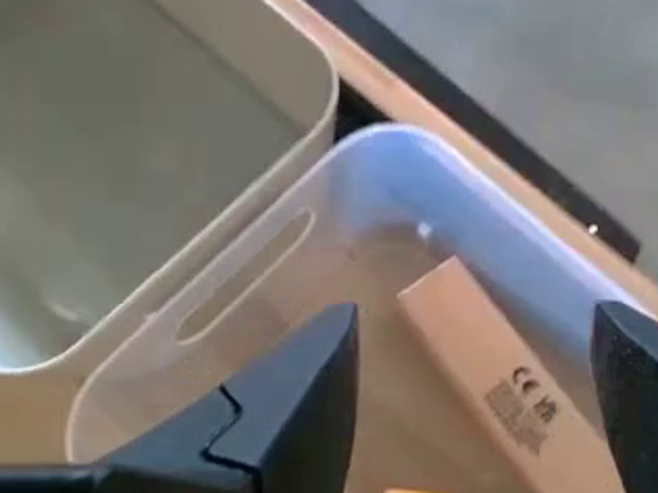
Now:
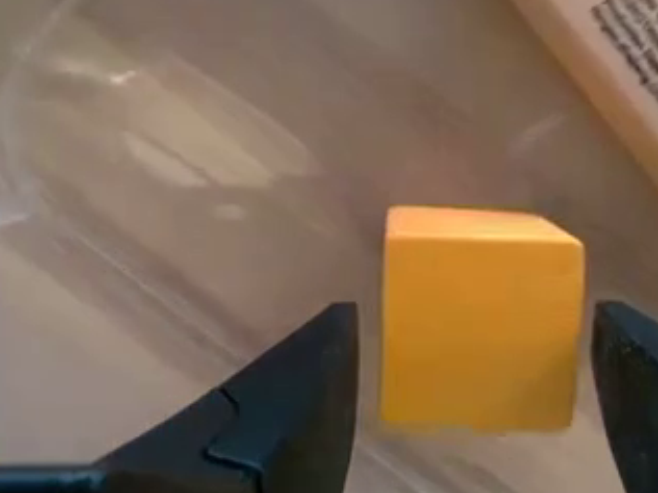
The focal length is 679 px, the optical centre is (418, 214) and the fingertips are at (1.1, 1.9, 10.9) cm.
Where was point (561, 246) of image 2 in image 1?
out of view
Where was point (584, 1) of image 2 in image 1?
[481, 391]
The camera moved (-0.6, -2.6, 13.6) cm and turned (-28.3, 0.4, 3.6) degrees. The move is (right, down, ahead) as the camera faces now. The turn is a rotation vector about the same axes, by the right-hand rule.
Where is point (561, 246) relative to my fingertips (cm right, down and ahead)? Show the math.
Same point in image 1: out of view, so can't triangulate
Depth ≈ 9.9 cm
Right of the camera = (x − centre x) × depth / focal length = (561 − 418) × 9.9 / 679 = 2.1 cm
Down from the camera = (y − centre y) × depth / focal length = (246 − 214) × 9.9 / 679 = 0.5 cm
From the fingertips = (right, down, depth) − fingertips = (2.1, 0.5, 9.9) − (1.1, 1.9, 10.9) = (1.0, -1.4, -1.0) cm
Between the fingers? maybe
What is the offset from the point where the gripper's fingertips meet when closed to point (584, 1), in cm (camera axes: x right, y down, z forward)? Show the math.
Same point in image 1: (481, 391)
Lens distortion: small
Corrected for the turn = (481, 391) rotated by (28.3, -0.4, -3.6) degrees = (476, 45)
Disparity in x = 476 − 584 = -108 px
Pixels from centre = 476 − 418 = 58 px
Depth = (focal length × move right − pixels from centre × move ahead) / disparity = (679 × (-0.6) − 58 × 13.6) / (-108) = (-407.4 − 788.8) / (-108) = -1196.2 / (-108) = 11.1 cm
Right of the camera = (x − centre x) × depth / focal length = (584 − 418) × 11.1 / 679 = 2.7 cm
Down from the camera = (y − centre y) × depth / focal length = (1 − 214) × 11.1 / 679 = -3.5 cm
From the fingertips = (right, down, depth) − fingertips = (2.7, -3.5, 11.1) − (1.1, 1.9, 10.9) = (1.6, -5.4, 0.2) cm
Between the fingers? no
